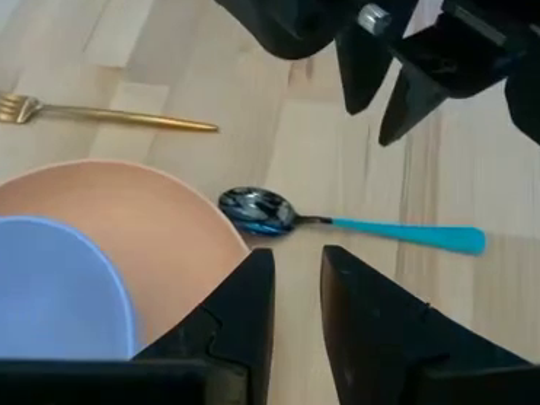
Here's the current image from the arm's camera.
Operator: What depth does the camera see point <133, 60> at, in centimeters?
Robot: Roughly 40.3 cm.
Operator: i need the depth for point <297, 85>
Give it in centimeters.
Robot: Somewhere near 38.1 cm.
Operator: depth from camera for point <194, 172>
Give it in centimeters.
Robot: About 34.9 cm from the camera.
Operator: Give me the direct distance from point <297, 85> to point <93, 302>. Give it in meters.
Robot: They're about 0.227 m apart.
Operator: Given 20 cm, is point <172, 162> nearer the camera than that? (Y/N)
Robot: N
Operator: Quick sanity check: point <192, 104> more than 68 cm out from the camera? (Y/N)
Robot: N
